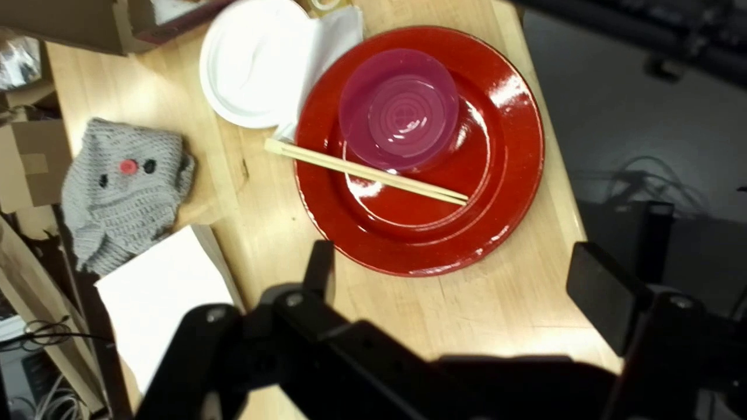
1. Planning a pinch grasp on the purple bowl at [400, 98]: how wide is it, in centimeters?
12.4
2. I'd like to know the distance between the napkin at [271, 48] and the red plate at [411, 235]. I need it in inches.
10.4
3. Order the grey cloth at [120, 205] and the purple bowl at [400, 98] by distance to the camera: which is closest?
purple bowl
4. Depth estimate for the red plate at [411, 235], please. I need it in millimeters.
452
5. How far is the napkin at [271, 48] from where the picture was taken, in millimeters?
487
